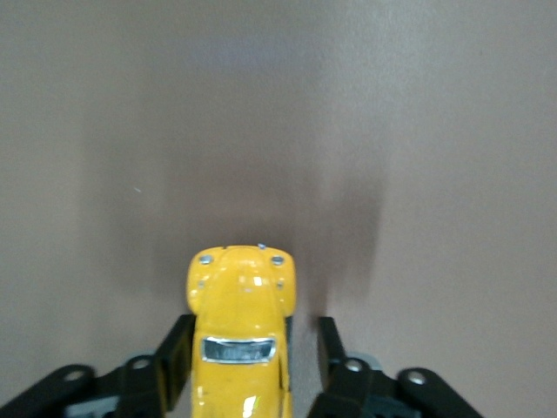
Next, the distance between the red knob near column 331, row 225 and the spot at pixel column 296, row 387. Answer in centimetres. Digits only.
not in the image
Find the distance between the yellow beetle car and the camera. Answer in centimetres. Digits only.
12.2
